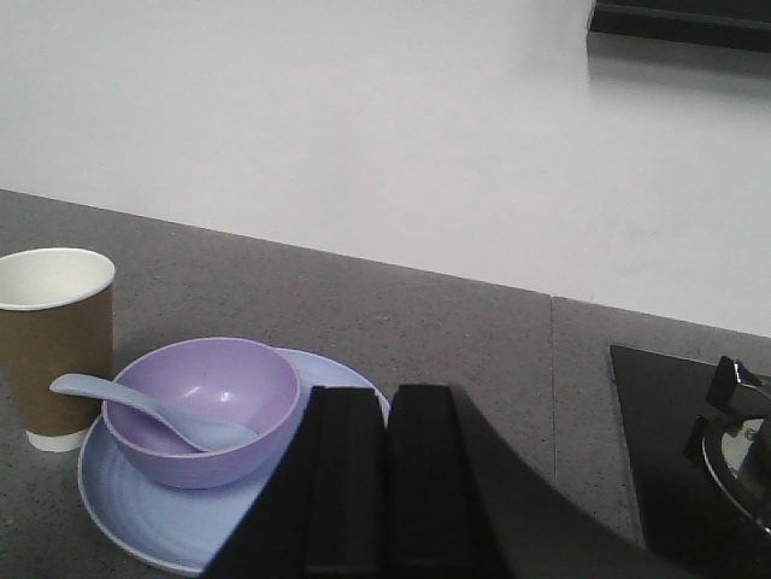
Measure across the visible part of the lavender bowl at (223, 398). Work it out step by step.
Actual size ≈ 13.2 cm
Opposite edges: (124, 454), (288, 363)
Apparent size = √((288 - 124)² + (454 - 363)²) = 188 px
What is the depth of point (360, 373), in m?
0.57
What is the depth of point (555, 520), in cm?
7.3
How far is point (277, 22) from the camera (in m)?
0.70
